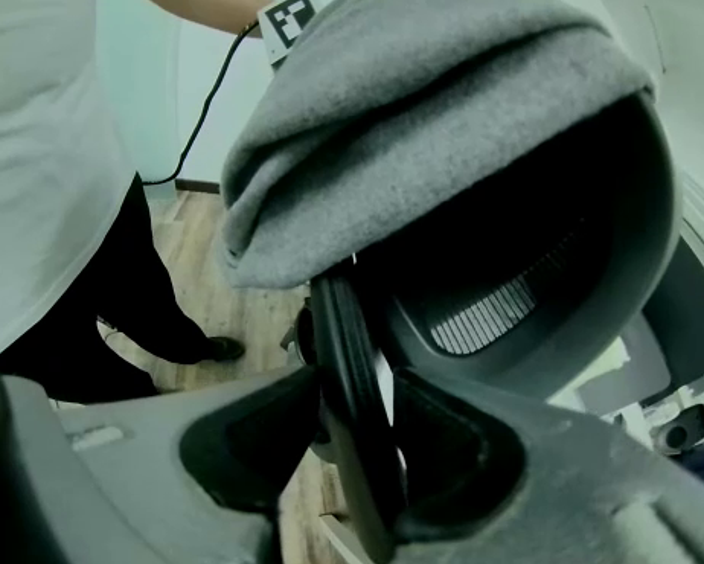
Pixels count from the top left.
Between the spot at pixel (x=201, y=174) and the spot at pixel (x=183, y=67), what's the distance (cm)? approximately 76.8cm
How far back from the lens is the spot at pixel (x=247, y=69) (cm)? approximately 90.4cm
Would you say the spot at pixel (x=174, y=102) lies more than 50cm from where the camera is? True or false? true
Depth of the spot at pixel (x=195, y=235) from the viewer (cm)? approximately 130.1cm
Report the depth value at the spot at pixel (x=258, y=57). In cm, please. approximately 86.1cm
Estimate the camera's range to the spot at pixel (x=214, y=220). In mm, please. approximately 1397mm
